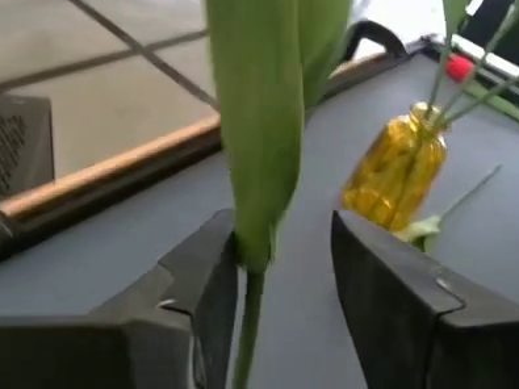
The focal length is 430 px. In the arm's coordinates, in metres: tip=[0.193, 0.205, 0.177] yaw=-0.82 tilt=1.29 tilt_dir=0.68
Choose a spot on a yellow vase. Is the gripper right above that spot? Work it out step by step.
Yellow vase: pixel (383, 193)
Going straight down, the gripper lands: below the picture
Offset right in the picture ~ 0.138 m
Offset up in the picture ~ 0.194 m
Picture right, in the arm's axes = (cos(yaw), sin(yaw)) = (cos(-0.82), sin(-0.82)) = (0.682, -0.731)
Picture up, in the arm's axes = (-sin(yaw), cos(yaw)) = (0.731, 0.682)
Move = offset right * picture right + offset up * picture up = 0.138 * (0.682, -0.731) + 0.194 * (0.731, 0.682) = (0.236, 0.031) m
Goal = tip + move = (0.193, 0.205) + (0.236, 0.031) = (0.429, 0.236) m
Length of the move = sqrt(0.236**2 + 0.031**2) = 0.238 m
Lined up (within 0.02 m)? 0.238 >= 0.02, so no
